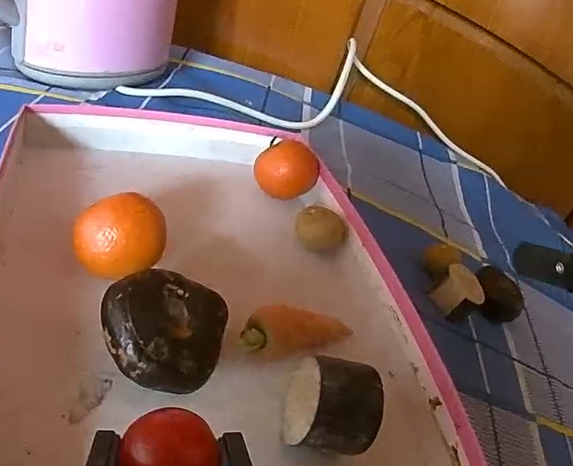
Of the spot at pixel (306, 187) and the spot at pixel (523, 39), which one is farther from the camera? spot at pixel (523, 39)
What's farther from the viewpoint: the spot at pixel (318, 148) or the red tomato at (170, 460)? spot at pixel (318, 148)
How much distance lies between the spot at pixel (493, 430) and the red tomato at (170, 460), point to point in mm? Just the number. 204
At what distance from the camera does the spot at pixel (493, 430) appear in mm? Just the number. 228
